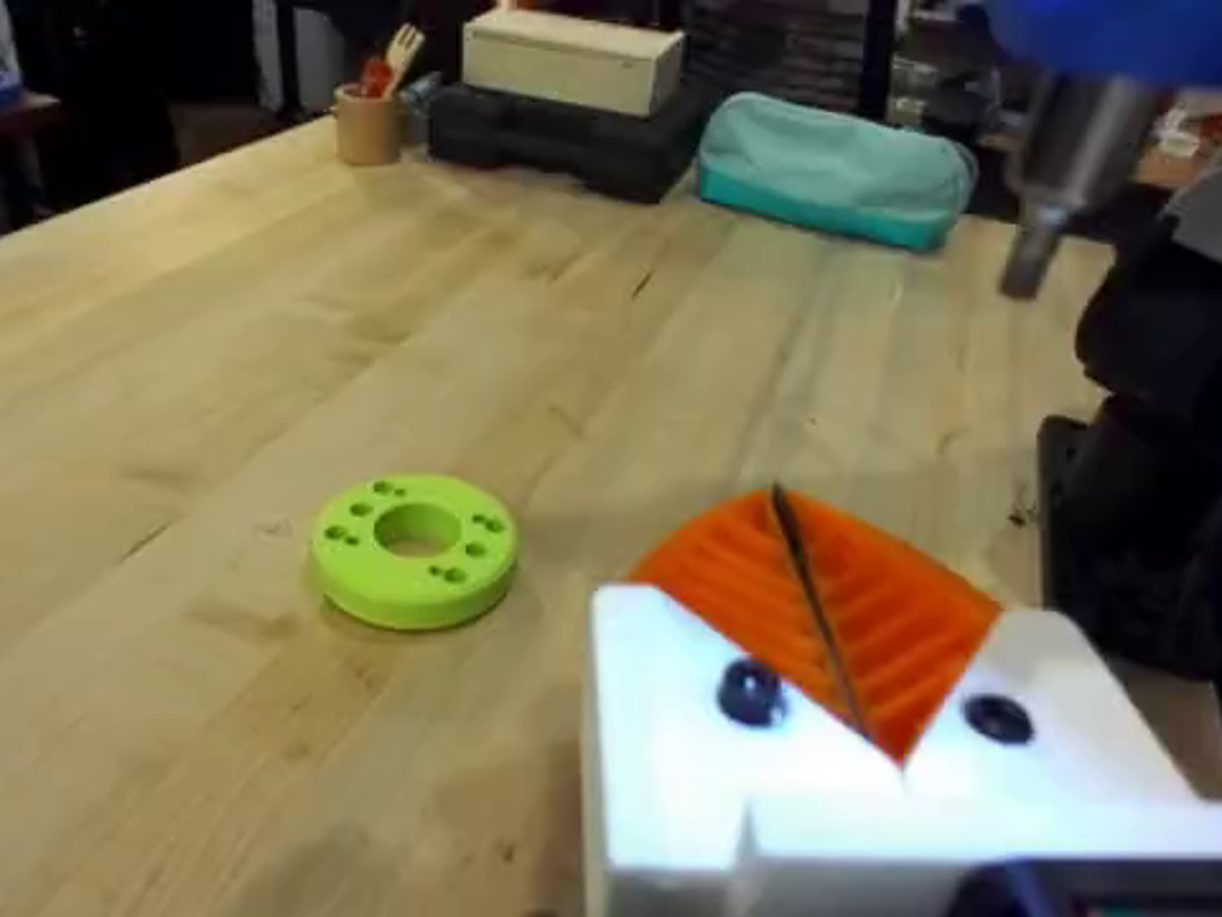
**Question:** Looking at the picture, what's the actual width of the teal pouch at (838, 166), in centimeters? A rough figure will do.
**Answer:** Best guess: 12 centimeters.

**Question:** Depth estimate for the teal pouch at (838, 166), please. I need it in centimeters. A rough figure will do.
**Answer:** The camera is 88 centimeters from the teal pouch at (838, 166).

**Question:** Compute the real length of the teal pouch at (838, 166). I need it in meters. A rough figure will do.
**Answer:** Best guess, 0.26 meters.

